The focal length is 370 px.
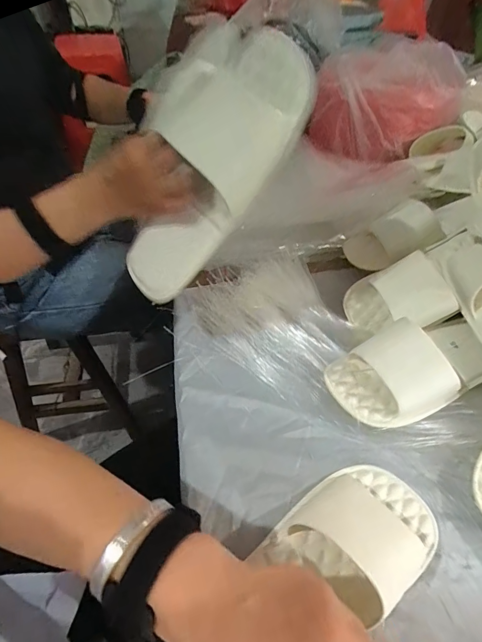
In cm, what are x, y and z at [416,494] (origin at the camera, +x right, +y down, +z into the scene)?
(16.6, 16.4, 35.0)

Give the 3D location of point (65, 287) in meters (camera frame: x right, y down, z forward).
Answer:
(-0.287, -0.054, 0.607)

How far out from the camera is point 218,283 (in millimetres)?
530

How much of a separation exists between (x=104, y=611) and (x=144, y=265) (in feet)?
1.25

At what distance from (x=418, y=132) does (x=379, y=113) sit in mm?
87

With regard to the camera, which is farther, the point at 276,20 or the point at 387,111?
the point at 276,20

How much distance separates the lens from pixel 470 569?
31.8 cm

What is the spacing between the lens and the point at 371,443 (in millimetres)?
381

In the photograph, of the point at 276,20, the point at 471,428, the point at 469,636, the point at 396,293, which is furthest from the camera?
the point at 276,20

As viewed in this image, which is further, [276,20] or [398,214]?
[276,20]

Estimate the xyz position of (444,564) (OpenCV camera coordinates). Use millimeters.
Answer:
(174, 208, 318)

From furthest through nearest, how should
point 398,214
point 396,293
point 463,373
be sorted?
point 398,214
point 396,293
point 463,373

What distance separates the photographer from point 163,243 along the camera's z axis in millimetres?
405

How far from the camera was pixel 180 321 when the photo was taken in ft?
1.64

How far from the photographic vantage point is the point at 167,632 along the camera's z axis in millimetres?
204

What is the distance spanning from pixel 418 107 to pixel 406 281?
397 millimetres

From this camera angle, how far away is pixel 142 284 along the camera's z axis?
41.6 centimetres

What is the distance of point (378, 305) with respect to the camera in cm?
49.0

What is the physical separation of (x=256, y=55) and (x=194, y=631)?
1.505 feet

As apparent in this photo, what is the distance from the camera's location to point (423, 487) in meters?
0.36

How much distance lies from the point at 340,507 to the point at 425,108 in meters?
0.68

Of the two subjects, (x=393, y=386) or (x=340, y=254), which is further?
(x=340, y=254)

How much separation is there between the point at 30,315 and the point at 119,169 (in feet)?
1.19
